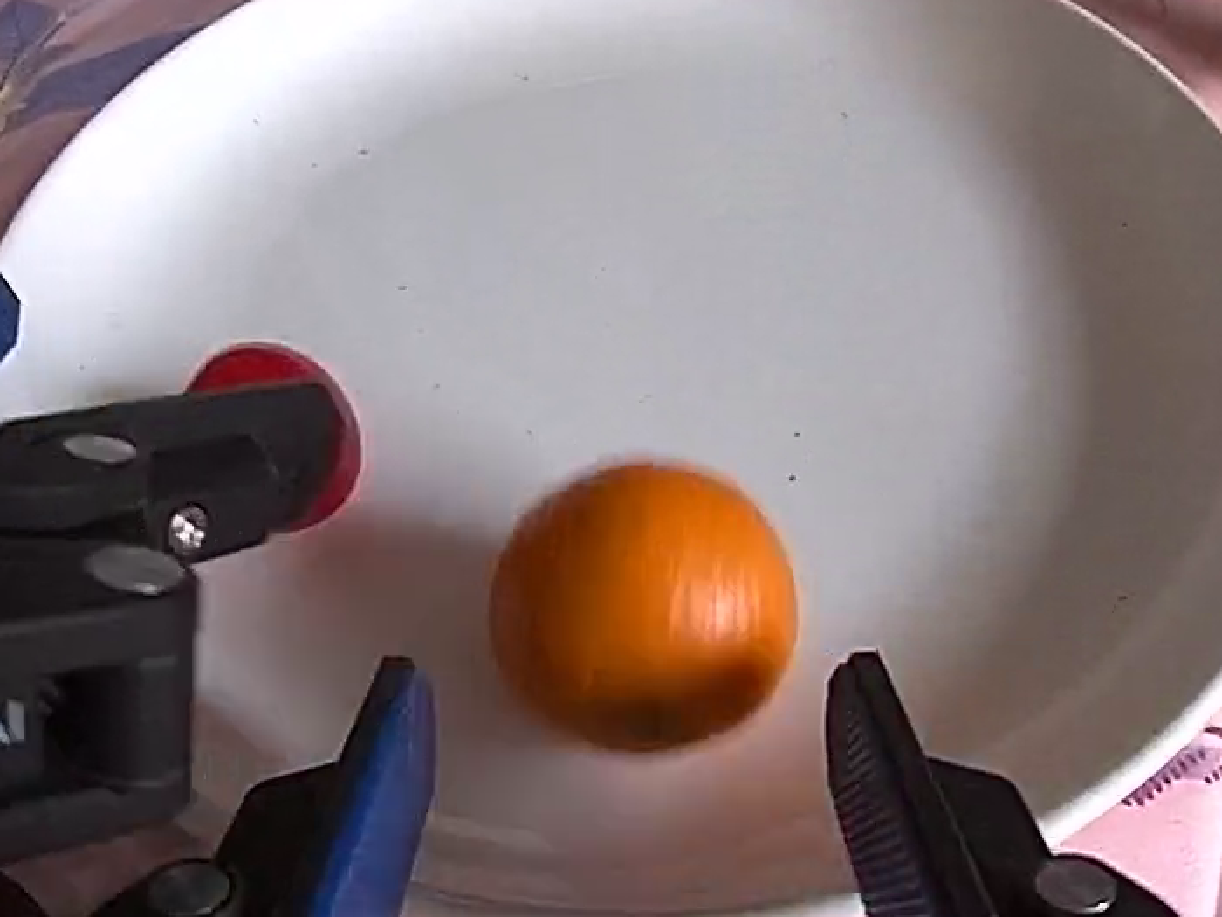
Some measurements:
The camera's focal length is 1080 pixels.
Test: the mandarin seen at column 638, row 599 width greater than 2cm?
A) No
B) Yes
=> B
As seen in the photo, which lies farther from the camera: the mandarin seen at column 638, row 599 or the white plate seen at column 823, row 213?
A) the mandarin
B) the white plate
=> B
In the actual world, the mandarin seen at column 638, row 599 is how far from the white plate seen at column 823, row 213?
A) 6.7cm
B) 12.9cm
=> B
